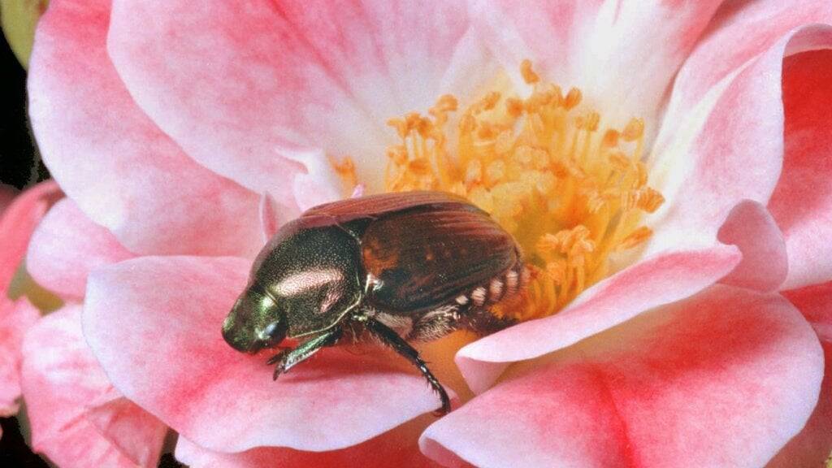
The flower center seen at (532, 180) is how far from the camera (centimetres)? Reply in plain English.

The flower center seen at (532, 180) sits about 7.4 centimetres away.

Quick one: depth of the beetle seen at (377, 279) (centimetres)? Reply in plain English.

Around 5.8 centimetres.

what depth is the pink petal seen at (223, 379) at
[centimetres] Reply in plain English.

It's about 5.8 centimetres away.

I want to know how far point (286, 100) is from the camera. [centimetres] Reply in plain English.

7.1 centimetres, roughly.

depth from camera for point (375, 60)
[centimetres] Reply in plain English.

Approximately 7.3 centimetres.

